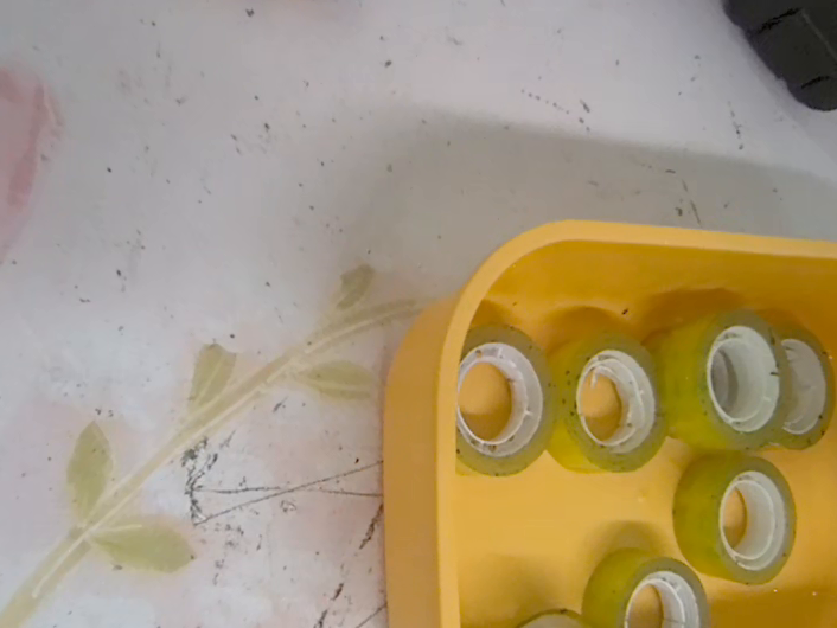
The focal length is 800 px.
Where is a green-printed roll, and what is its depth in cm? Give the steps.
Location: (749, 556)
Endpoints: (675, 519), (794, 519)
Span in pixels = 794 - 675 = 119 px
Physical span ~ 4.8 cm
Distance from the camera = focal length * physical span / span in pixels = 800 * 4.8 / 119 = 32.3 cm
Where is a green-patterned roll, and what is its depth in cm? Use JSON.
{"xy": [607, 378], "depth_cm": 29.8}
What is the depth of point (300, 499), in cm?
25.8
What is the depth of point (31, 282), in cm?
23.2
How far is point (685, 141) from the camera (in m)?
0.33
